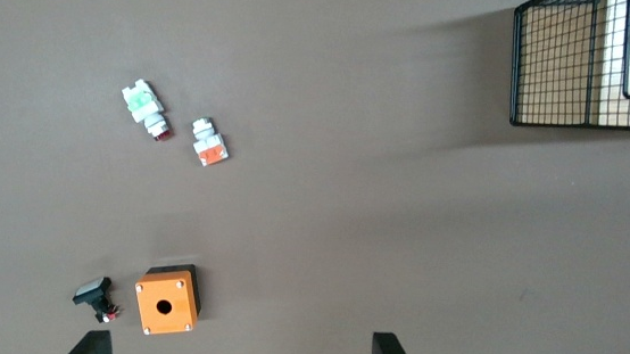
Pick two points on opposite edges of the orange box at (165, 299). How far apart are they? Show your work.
True size ≈ 8.3 cm
Edges: (138, 303), (198, 296)
Size in the image = √((198 − 138)² + (303 − 296)²) = 60 px
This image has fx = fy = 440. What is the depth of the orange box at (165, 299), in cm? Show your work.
Distance from the camera = focal length × true size / size in the image = 440 × 8.3 / 60 = 60.9 cm
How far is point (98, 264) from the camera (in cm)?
67.0
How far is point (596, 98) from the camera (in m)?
0.45
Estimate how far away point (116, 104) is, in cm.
62.7
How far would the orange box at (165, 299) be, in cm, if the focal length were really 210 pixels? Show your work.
Distance from the camera = focal length × true size / size in the image = 210 × 8.3 / 60 = 29.1 cm
